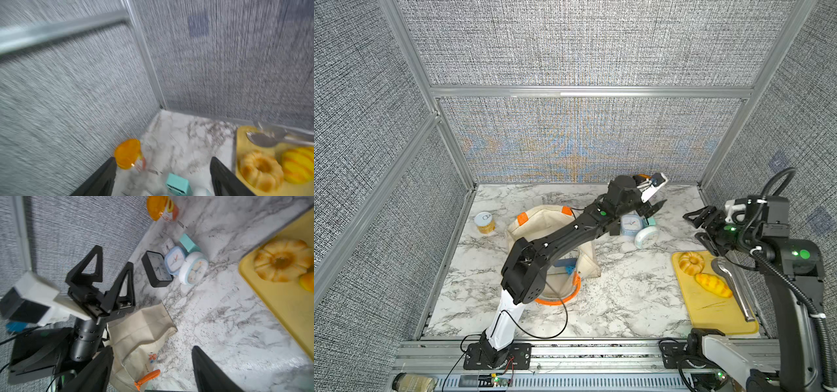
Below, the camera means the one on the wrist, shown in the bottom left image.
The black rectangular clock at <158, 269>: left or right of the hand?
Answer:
right
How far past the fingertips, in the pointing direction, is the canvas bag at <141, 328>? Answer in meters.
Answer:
0.256
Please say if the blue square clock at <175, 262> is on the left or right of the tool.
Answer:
right
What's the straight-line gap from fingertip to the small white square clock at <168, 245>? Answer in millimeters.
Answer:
449
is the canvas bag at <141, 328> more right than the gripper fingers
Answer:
No.
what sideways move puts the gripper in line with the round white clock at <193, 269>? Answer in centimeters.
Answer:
right by 12.5
